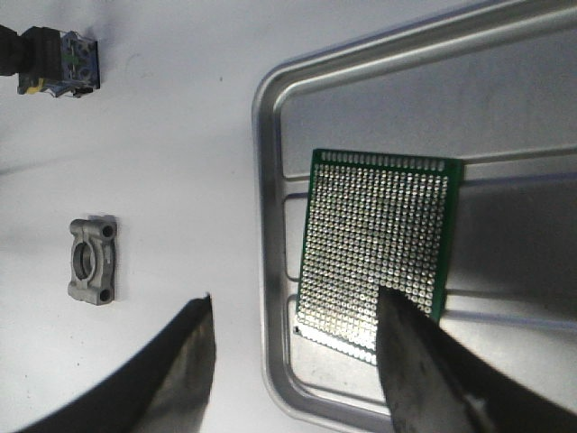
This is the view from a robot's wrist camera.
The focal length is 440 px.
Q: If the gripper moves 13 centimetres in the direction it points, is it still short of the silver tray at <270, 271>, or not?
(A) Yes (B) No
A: (B) No
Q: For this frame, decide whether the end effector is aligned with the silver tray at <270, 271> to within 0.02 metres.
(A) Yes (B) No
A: (B) No
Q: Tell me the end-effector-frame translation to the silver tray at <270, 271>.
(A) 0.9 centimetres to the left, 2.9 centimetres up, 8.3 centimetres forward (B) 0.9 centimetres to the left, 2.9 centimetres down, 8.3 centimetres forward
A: (B) 0.9 centimetres to the left, 2.9 centimetres down, 8.3 centimetres forward
